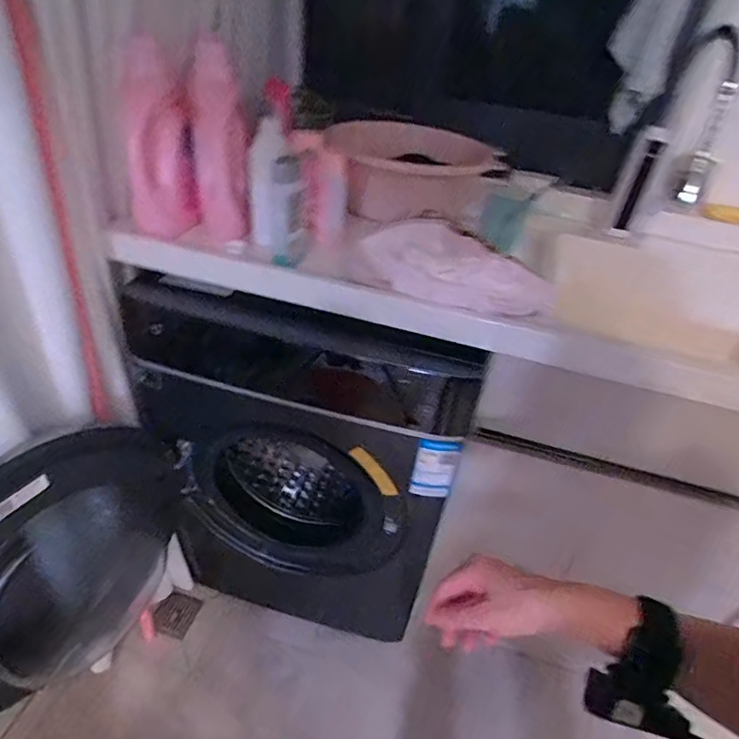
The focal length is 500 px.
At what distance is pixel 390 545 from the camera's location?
1091 millimetres

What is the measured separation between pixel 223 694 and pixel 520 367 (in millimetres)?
967

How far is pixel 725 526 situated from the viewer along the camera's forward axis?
86.4cm

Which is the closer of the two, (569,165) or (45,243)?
(45,243)

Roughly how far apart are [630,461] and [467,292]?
391 millimetres

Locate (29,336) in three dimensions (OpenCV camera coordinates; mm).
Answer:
(-483, -47, 712)

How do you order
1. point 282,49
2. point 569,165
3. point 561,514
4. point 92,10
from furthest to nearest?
point 569,165
point 282,49
point 561,514
point 92,10

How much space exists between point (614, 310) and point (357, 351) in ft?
2.37

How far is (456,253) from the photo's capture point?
71.9 cm

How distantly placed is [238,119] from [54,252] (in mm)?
332

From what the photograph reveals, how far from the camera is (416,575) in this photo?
1.11 meters

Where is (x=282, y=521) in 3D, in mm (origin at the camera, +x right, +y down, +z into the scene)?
(-192, 335, 1103)

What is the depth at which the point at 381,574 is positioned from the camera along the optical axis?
1.10m

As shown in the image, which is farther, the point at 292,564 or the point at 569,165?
the point at 569,165

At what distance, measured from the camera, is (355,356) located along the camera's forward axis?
756 mm

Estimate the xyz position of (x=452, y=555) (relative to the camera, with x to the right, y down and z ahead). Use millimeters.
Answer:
(181, 405, 1091)

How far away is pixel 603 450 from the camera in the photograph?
0.82 m

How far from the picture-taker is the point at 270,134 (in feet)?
2.61

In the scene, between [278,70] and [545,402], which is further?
[278,70]

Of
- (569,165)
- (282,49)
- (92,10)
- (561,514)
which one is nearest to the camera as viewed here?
(92,10)

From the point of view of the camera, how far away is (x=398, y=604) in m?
1.12

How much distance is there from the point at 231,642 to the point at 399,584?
42.7cm

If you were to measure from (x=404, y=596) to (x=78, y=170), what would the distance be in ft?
3.34
